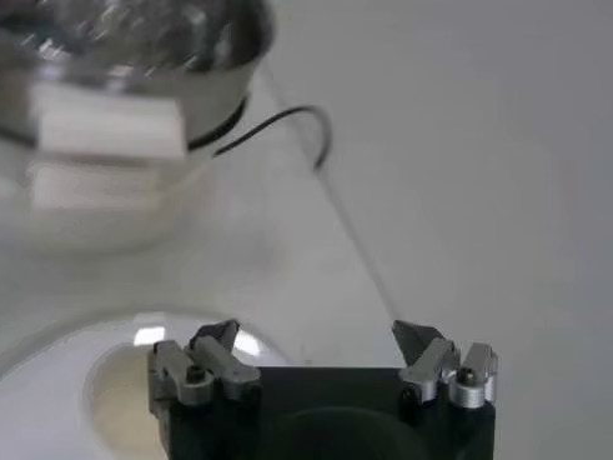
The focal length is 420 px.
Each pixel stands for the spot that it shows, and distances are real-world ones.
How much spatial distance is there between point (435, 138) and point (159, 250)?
0.324m

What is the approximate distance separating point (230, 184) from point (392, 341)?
279mm

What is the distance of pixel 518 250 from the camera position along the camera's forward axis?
1.331ft

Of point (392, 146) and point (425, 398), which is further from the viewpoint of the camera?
point (392, 146)

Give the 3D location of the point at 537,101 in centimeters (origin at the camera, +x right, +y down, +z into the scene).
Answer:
(21.3, -11.8, 38.5)

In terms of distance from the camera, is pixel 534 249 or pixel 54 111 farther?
pixel 534 249

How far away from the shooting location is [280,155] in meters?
0.607

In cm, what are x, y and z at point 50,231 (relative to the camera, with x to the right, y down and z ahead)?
(-21.3, 0.2, 33.7)

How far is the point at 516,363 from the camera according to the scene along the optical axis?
41.8 cm

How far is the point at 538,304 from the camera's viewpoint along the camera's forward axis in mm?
395

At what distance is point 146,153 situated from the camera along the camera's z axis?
24.6cm

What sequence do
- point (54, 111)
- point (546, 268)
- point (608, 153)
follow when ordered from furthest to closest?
point (546, 268)
point (608, 153)
point (54, 111)

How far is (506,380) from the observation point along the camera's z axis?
16.89 inches

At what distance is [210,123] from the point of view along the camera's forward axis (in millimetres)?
311

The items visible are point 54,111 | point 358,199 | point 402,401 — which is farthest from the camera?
point 358,199

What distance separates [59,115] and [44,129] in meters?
0.011

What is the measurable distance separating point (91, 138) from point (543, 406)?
0.450 m

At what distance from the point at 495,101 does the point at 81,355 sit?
1.435 feet

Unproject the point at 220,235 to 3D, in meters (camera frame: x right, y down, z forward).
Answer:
(-0.098, 0.006, 0.470)

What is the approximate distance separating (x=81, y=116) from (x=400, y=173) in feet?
1.219

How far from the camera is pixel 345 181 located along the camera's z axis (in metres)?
0.591

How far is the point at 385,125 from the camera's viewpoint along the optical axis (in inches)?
20.58

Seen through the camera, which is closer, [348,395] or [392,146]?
[348,395]
